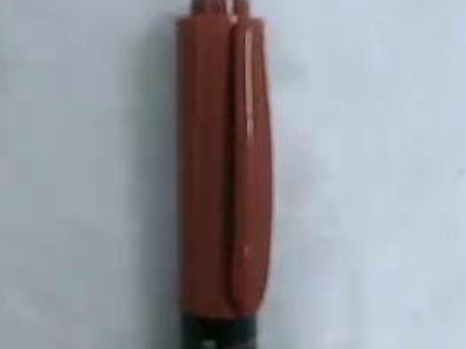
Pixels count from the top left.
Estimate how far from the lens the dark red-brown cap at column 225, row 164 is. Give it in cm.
11.6 cm
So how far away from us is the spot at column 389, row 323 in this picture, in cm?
12.7 cm
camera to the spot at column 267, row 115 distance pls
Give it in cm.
11.6 cm
